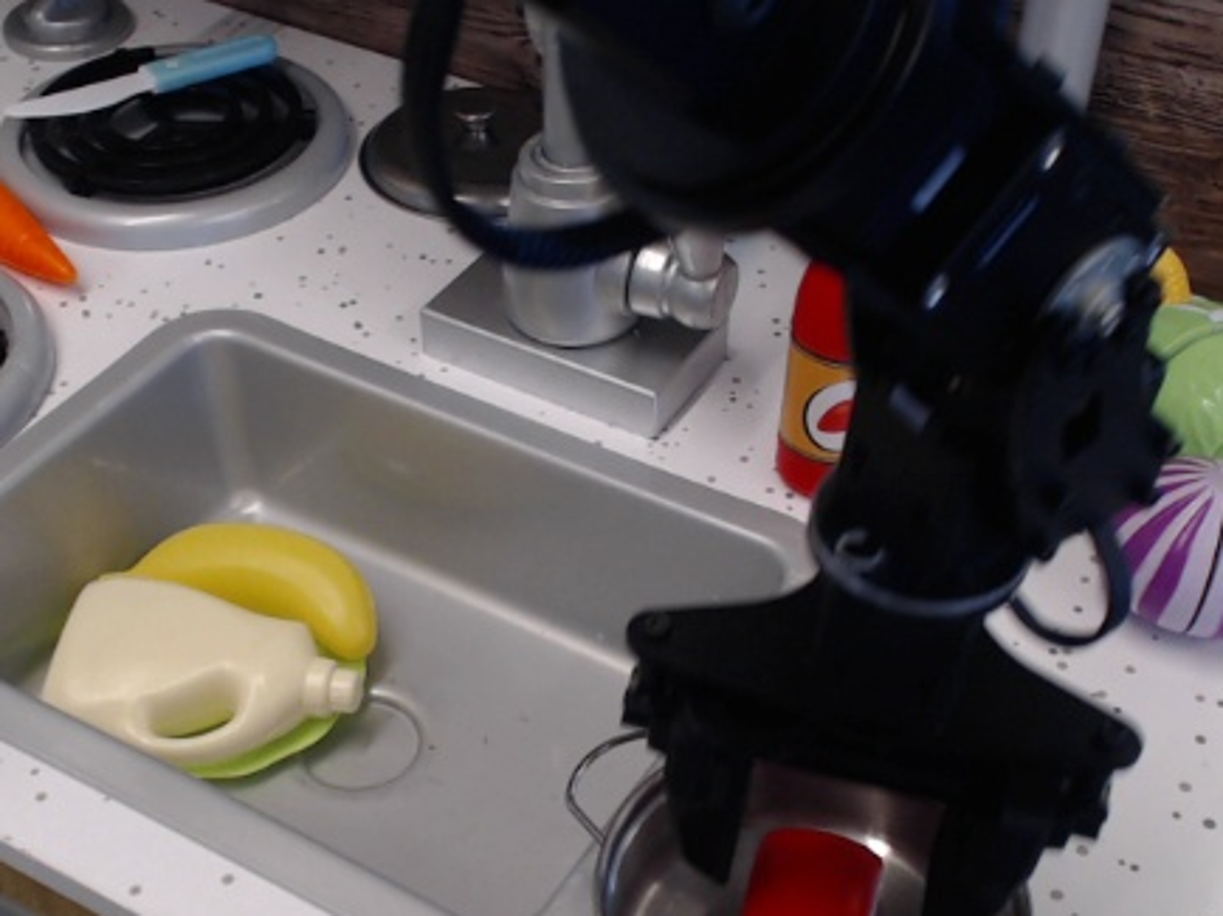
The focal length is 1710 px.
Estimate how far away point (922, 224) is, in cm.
22.6
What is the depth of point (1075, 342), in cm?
24.8
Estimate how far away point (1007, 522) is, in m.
0.28
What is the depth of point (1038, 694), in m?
0.34
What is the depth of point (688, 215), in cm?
19.7
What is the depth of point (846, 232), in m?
0.22
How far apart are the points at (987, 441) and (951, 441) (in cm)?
0.6
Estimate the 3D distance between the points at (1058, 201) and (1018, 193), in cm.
0.9
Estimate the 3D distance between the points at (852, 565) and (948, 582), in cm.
1.7
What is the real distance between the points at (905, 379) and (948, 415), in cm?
1.0
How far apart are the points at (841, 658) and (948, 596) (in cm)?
3.2
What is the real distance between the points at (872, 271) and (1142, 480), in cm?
9.3
